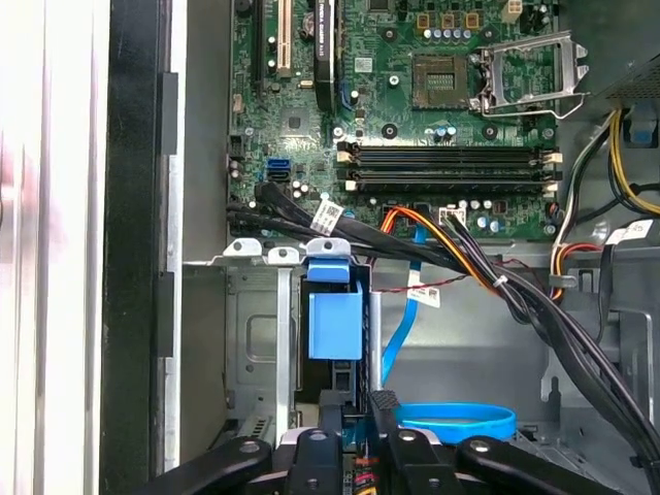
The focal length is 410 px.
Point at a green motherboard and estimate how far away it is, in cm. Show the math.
Position in the image: (404, 88)
Opposite edges: (231, 117), (553, 120)
Size in pixels = sqrt((553 - 231)**2 + (120 - 117)**2) = 322 px
Real size ~ 24.1 cm
Depth = focal length * real size / size in pixels = 410 * 24.1 / 322 = 30.7 cm
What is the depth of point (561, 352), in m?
0.209
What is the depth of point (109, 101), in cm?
15.0
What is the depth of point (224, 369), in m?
0.307
